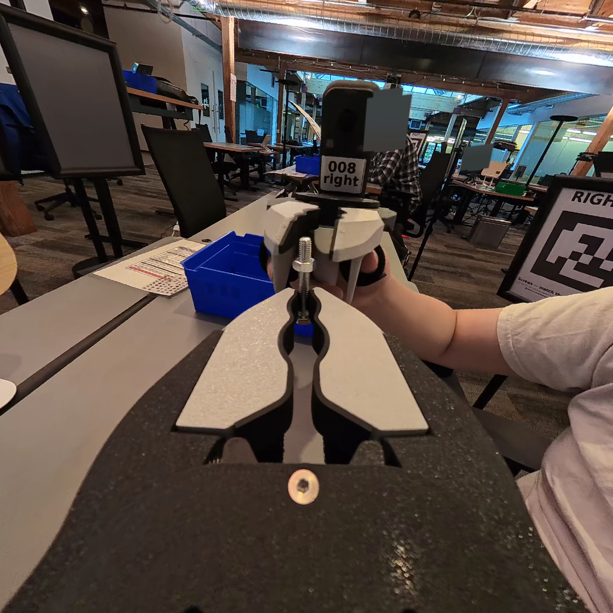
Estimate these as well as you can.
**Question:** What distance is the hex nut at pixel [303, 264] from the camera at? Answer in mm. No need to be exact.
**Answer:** 122

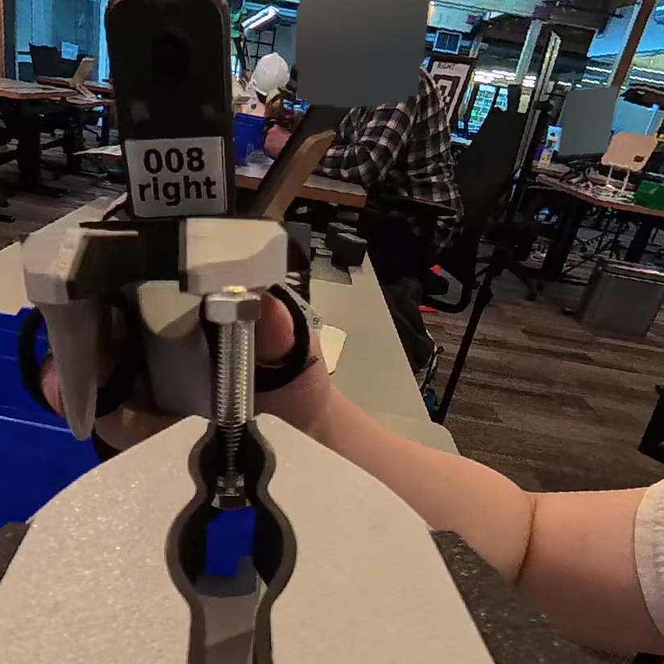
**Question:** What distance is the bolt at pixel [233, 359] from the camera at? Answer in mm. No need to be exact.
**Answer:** 124

